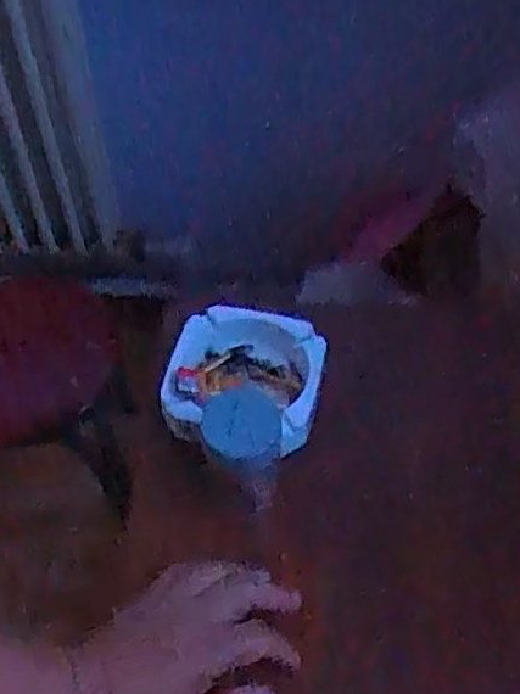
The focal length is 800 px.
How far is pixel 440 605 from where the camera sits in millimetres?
557

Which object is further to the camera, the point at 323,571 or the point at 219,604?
the point at 323,571

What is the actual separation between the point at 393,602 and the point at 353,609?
29 mm

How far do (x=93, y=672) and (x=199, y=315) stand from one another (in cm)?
27.8

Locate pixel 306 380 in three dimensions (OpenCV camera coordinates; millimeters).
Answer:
(32, 23, 558)

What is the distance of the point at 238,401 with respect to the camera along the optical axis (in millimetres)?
493

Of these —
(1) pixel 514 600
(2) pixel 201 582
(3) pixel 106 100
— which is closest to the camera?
(3) pixel 106 100

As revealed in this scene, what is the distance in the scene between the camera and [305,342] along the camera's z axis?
58.2 cm

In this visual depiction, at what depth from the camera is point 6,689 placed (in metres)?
0.382

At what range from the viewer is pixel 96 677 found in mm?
394

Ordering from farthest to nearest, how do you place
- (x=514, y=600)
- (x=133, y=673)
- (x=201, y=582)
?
(x=514, y=600) > (x=201, y=582) > (x=133, y=673)

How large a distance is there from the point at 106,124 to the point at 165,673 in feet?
0.885

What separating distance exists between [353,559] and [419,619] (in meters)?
0.062

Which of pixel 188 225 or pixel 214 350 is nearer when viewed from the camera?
pixel 188 225

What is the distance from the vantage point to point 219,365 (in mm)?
586

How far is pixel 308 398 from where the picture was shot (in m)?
0.557

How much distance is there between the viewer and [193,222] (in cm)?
46.4

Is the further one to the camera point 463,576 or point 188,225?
point 463,576

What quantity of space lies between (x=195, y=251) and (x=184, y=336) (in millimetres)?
116

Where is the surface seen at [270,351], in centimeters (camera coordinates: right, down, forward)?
(0.8, 0.3, 58.3)

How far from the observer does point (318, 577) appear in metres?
0.572

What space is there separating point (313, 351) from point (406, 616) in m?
0.200

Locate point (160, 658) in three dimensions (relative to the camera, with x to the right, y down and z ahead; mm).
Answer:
(-52, 161, 401)
